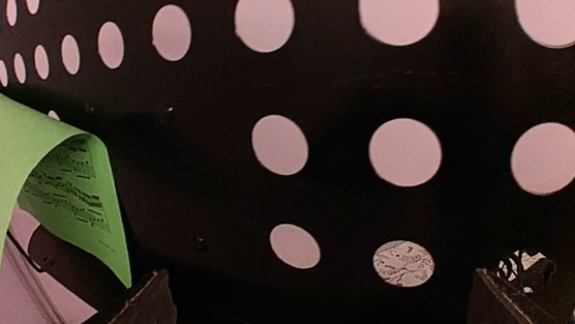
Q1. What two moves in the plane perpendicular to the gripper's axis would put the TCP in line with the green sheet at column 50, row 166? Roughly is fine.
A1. Move 19 cm to the left and 3 cm down.

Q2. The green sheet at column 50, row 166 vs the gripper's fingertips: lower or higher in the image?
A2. In the image, the green sheet at column 50, row 166 appears higher than the gripper's fingertips.

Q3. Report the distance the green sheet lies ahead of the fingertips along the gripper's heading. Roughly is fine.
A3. Around 10 cm to go.

